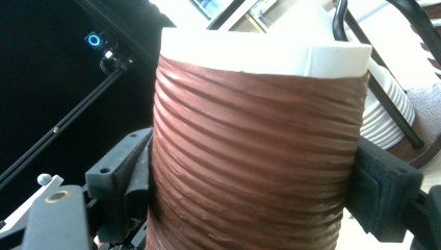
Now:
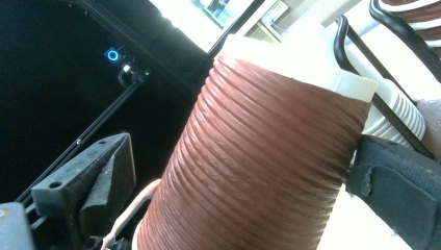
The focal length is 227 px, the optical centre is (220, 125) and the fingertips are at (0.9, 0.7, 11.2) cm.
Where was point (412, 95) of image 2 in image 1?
[402, 85]
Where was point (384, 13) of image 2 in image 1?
out of view
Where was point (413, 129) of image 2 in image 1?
[405, 115]
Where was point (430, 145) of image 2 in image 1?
[419, 132]
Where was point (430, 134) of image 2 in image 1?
[419, 122]
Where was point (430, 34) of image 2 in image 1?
[433, 12]
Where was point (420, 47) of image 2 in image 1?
[424, 24]
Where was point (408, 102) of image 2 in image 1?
[400, 89]
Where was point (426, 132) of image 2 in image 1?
[416, 120]
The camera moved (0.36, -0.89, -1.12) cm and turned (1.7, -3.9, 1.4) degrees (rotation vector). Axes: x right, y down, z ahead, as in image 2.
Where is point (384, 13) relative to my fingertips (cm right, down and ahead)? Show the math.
Match in image 1: out of view, so can't triangulate
Depth: about 13.2 cm
Right of the camera: about 9.7 cm
Down from the camera: about -6.6 cm
Offset = (right, down, depth) - fingertips = (9.7, -6.6, 13.2) - (0.9, 0.7, 11.2) = (8.8, -7.3, 2.0) cm
If I closed now, would that point be between the fingertips? no
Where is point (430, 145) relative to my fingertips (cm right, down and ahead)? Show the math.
Match in image 1: (419, 132)
Lens distortion: small
Without the rotation = (419, 132) rotated by (-1.7, 3.9, -1.4) degrees = (449, 134)
Disparity in x = 449 - 430 = 19 px
Pixels from centre = 449 - 220 = 229 px
Depth = (focal length * move right - pixels from centre * move ahead) / disparity = (227 * 0.36 - 229 * (-1.12)) / 19 = (81.72 - (-256.48)) / 19 = 338.2 / 19 = 17.8 cm
Right of the camera = (x - centre x) * depth / focal length = (430 - 220) * 17.8 / 227 = 16.5 cm
Down from the camera = (y - centre y) * depth / focal length = (145 - 125) * 17.8 / 227 = 1.6 cm
Offset = (right, down, depth) - fingertips = (16.5, 1.6, 17.8) - (0.9, 0.7, 11.2) = (15.6, 0.9, 6.6) cm
If I closed now, would that point be between the fingertips? no
